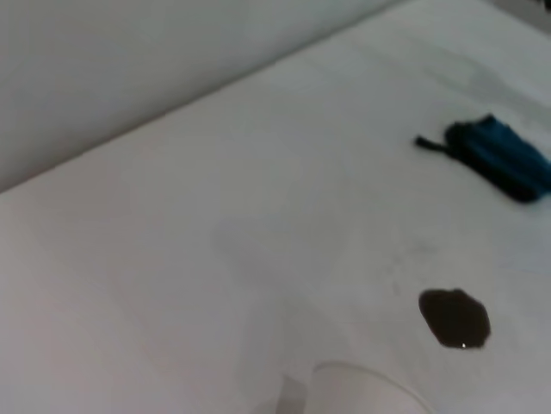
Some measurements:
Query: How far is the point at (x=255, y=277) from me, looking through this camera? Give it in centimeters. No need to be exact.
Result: 41 cm
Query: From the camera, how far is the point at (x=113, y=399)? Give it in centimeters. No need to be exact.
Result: 32 cm
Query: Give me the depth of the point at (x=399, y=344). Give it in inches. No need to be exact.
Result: 16 in
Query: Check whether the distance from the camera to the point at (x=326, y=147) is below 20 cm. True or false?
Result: False
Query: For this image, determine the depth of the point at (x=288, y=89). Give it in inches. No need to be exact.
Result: 23 in
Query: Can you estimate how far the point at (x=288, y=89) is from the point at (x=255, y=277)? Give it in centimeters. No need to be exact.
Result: 26 cm
